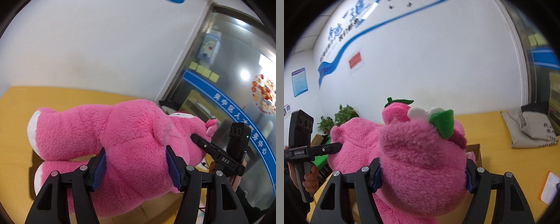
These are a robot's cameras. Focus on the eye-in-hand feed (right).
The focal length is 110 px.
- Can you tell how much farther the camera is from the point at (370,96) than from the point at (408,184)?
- 35.3 inches.
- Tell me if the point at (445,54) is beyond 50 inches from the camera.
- Nope.
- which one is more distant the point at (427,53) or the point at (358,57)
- The point at (358,57).
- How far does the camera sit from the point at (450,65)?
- 24.5 inches.
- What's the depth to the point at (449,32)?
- 20.1 inches.
